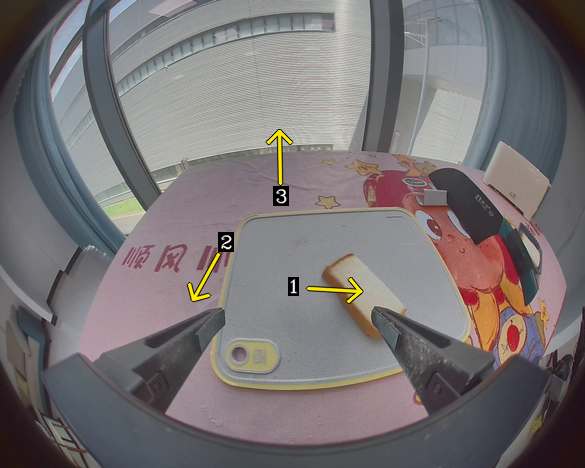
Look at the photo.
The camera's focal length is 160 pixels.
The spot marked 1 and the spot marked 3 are 79.9 centimetres apart.
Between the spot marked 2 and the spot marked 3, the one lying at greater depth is the spot marked 3.
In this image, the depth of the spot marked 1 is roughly 12.8 centimetres.
